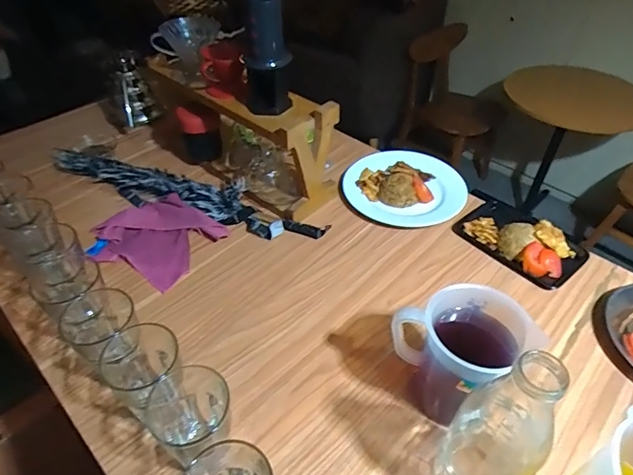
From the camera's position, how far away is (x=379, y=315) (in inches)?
27.46

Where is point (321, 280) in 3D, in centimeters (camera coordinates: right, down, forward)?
(0.9, 7.6, 75.6)

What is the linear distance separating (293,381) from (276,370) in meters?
0.03

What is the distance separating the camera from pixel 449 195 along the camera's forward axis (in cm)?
90.9

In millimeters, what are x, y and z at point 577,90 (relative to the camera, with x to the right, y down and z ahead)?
(1134, -640, 1871)

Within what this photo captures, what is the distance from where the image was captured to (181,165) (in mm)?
990

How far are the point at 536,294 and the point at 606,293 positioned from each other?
110 mm

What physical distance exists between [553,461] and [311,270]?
1.466 feet

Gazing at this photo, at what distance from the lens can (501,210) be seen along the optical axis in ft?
2.97

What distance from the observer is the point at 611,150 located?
213.8cm

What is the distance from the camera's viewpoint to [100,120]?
1112 mm

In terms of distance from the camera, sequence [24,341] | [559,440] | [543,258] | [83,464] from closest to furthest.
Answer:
[559,440] → [24,341] → [543,258] → [83,464]

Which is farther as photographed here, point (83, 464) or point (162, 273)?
point (83, 464)

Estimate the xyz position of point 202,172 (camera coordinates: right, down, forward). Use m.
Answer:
(-0.254, -0.145, 0.961)

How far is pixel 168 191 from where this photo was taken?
0.89 metres

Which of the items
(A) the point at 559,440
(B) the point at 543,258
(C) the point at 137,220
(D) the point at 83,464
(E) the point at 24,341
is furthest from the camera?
(D) the point at 83,464

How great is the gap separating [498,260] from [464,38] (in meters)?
2.07

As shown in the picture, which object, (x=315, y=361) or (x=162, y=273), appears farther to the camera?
(x=162, y=273)

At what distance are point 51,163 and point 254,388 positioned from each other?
72.5 cm

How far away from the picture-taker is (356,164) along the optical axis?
0.98 meters

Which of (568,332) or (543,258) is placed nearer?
(568,332)

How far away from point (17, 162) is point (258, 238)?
0.58 m

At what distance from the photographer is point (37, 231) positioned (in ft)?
2.29
